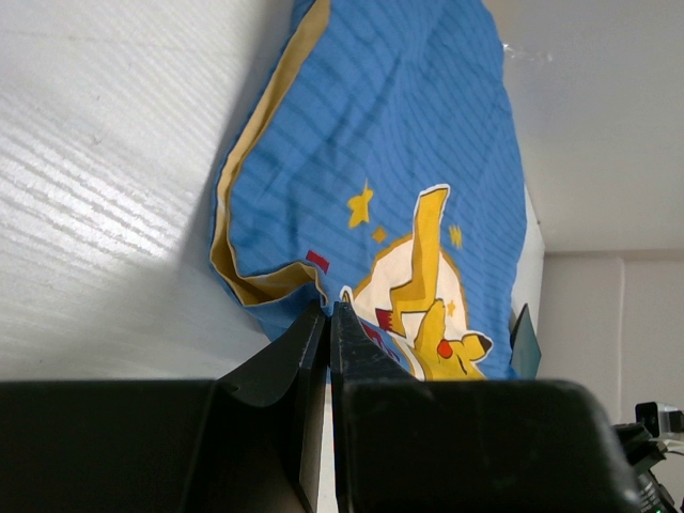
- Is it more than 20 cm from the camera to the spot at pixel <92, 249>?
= no
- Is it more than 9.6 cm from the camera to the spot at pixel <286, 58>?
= yes
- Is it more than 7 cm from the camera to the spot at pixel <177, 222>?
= yes
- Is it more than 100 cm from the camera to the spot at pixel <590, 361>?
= no
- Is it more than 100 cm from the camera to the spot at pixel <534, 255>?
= no
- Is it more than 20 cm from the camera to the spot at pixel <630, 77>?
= yes
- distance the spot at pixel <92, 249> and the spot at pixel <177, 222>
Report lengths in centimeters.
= 3.2
